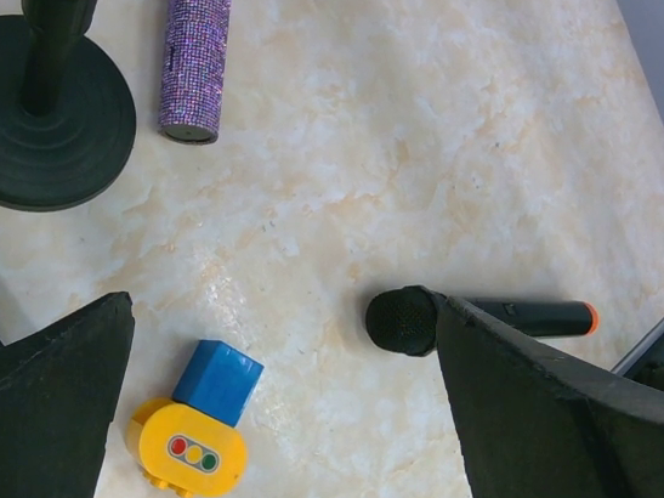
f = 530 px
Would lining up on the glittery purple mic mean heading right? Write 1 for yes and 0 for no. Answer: 0
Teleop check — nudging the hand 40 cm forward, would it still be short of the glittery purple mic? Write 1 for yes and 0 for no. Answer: 0
